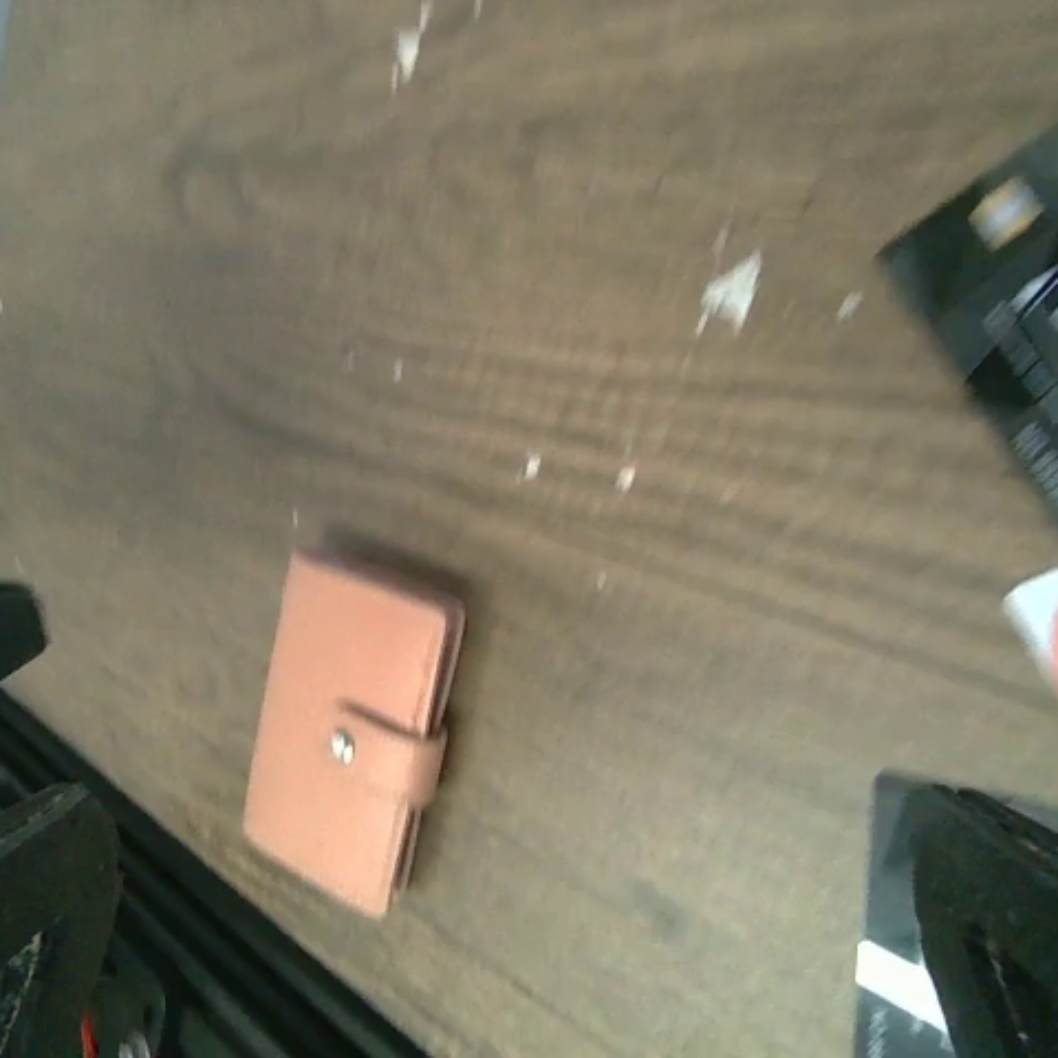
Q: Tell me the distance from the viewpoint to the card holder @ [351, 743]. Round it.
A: approx. 11 in
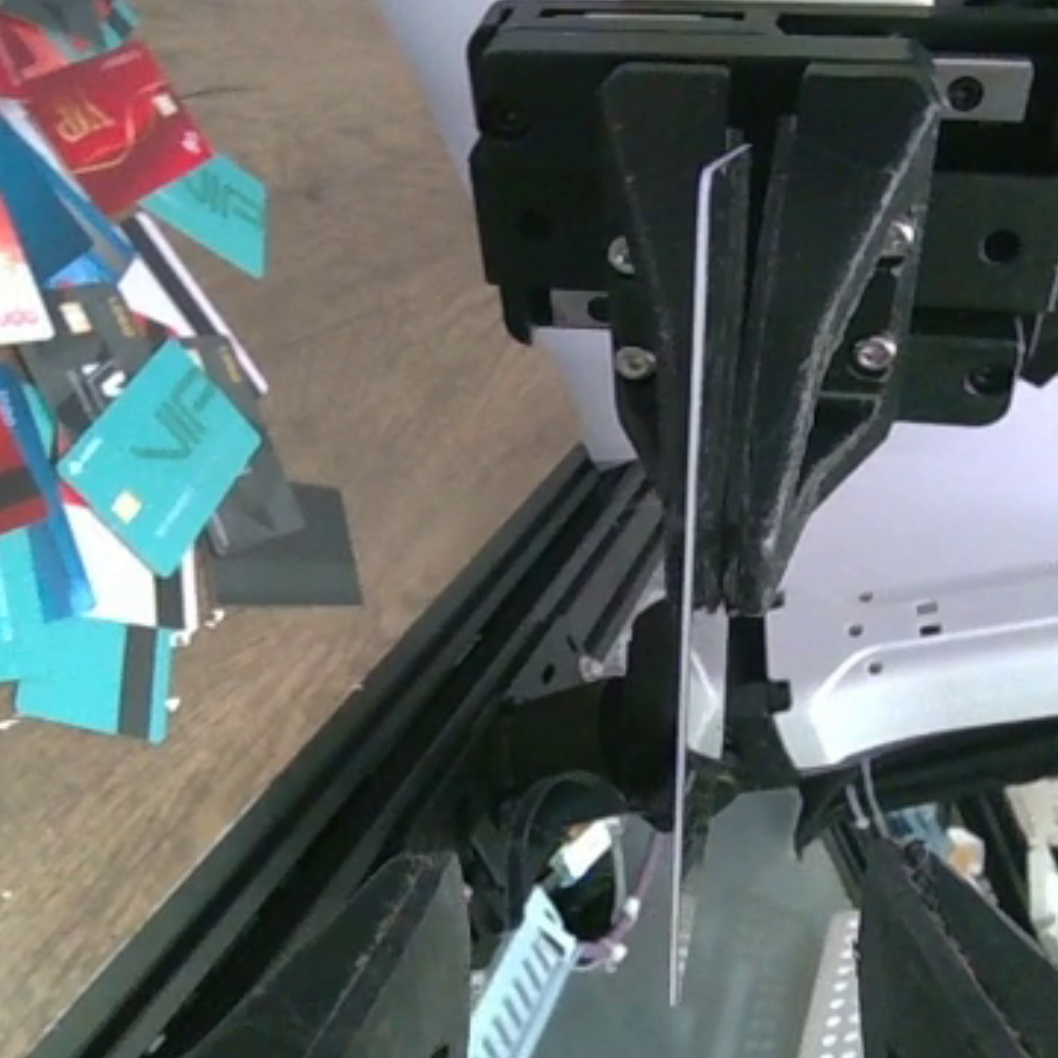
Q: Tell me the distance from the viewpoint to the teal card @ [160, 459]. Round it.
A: approx. 17 in
